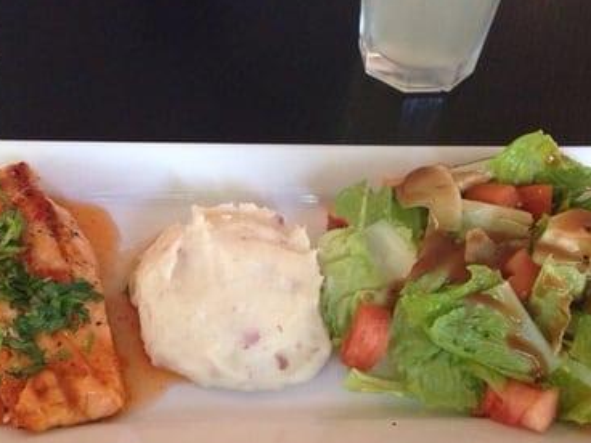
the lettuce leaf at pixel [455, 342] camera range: 0.504 meters
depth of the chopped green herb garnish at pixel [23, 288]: 0.519 meters
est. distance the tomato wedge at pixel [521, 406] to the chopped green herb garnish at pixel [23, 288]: 0.204 meters
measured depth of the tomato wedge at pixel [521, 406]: 0.491 meters
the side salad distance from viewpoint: 0.517 meters
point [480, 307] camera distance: 0.504 meters
